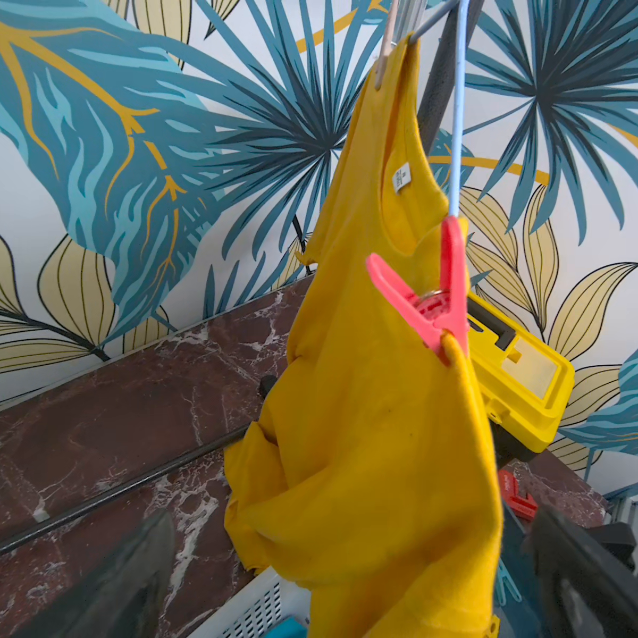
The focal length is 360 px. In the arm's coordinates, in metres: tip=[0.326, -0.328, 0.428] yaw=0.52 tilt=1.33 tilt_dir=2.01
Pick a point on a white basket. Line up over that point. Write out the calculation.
White basket: at (270, 599)
Spot straight below the gripper: below the image
Gap right in the image ≈ 0.015 m
Gap up in the image ≈ 0.054 m
Image right, in the arm's axes = (cos(yaw), sin(yaw)) = (cos(0.52), sin(0.52)) = (0.868, 0.497)
Image up, in the arm's axes = (-sin(yaw), cos(yaw)) = (-0.497, 0.868)
Move = gap right × image right + gap up × image up = 0.015 × (0.868, 0.497) + 0.054 × (-0.497, 0.868) = (-0.014, 0.054) m
New position = tip + move = (0.326, -0.328) + (-0.014, 0.054) = (0.312, -0.274) m
Distance to move = √((-0.014)² + 0.054²) = 0.056 m
Already lined up (within 0.02 m)? 0.056 ≥ 0.02, so no
